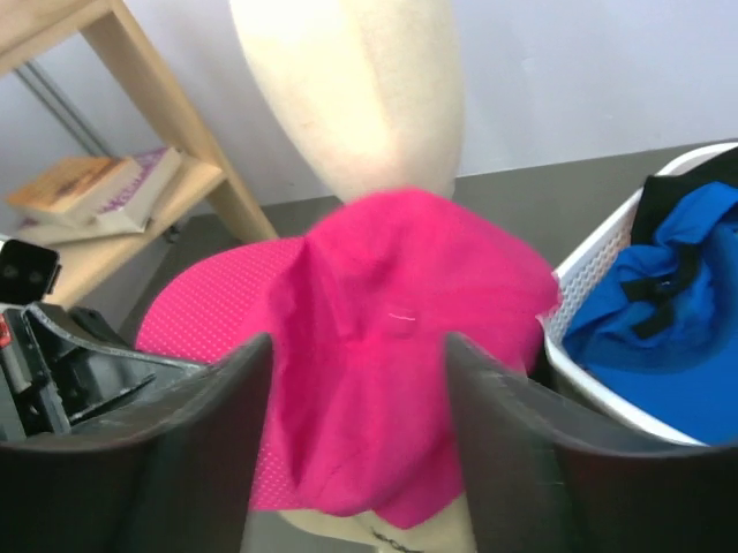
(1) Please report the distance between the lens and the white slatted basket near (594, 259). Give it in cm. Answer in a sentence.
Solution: The estimated depth of the white slatted basket near (594, 259) from the camera is 48.8cm.
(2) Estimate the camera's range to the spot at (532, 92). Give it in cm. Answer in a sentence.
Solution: Relative to the camera, the spot at (532, 92) sits at a depth of 63.6cm.
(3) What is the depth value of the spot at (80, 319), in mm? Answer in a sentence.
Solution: Along the camera's viewing axis, the spot at (80, 319) is 290mm out.
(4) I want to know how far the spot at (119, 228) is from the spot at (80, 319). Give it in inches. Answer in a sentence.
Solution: The spot at (119, 228) and the spot at (80, 319) are 11.1in apart.
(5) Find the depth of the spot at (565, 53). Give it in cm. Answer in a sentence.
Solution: Along the camera's viewing axis, the spot at (565, 53) is 58.7cm out.
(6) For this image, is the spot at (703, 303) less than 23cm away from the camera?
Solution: No.
